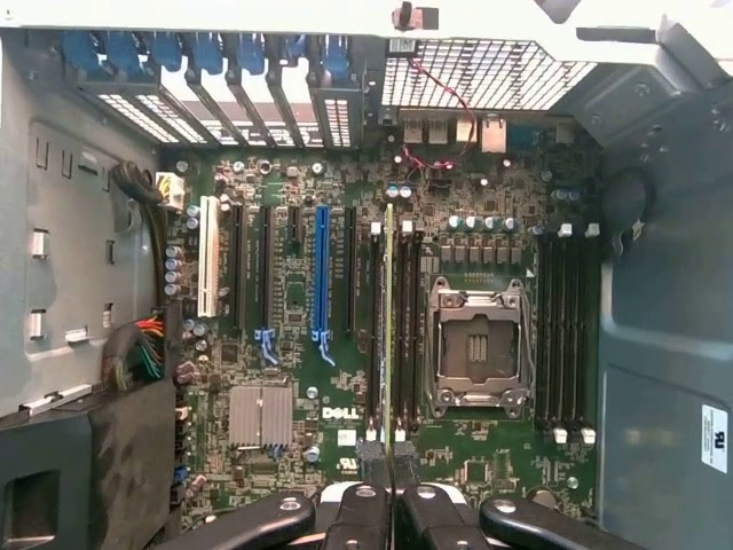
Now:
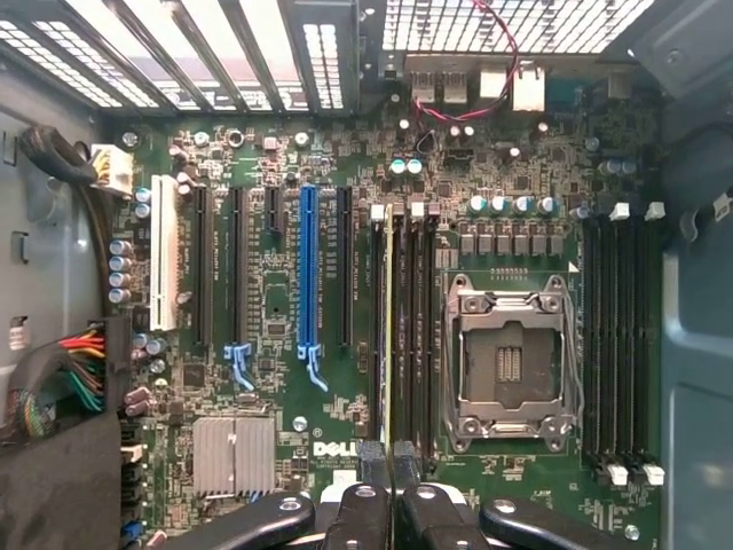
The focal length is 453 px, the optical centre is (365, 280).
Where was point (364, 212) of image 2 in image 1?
[366, 227]
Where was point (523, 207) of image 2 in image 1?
[490, 226]
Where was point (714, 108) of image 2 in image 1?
[631, 154]
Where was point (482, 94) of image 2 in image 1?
[458, 139]
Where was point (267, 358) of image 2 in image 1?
[287, 340]
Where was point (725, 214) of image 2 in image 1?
[638, 235]
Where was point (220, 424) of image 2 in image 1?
[250, 391]
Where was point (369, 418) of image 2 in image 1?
[366, 389]
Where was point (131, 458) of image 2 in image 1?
[180, 417]
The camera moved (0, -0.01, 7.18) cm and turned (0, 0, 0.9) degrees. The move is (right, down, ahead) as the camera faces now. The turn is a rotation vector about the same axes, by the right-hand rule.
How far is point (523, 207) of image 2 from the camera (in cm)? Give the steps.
Same point in image 1: (490, 226)
Lens distortion: small
Corrected for the turn = (490, 226) rotated by (0, 0, -0.9) degrees = (489, 224)
Shift in x = 489 - 523 = -34 px
Pixels from centre = 489 - 365 = 124 px
Depth = (focal length × move right - pixels from centre × move ahead) / shift = (453 × 0 - 124 × 7.18) / (-34) = (0 - 890.32) / (-34) = -890.32 / (-34) = 26.2 cm
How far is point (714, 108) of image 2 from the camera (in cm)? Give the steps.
Same point in image 1: (631, 154)
Lens distortion: small
Corrected for the turn = (631, 154) rotated by (0, 0, -0.9) degrees = (629, 150)
Shift in x = 629 - 714 = -85 px
Pixels from centre = 629 - 365 = 264 px
Depth = (focal length × move right - pixels from centre × move ahead) / shift = (453 × 0 - 264 × 7.18) / (-85) = (0 - 1895.52) / (-85) = -1895.52 / (-85) = 22.3 cm
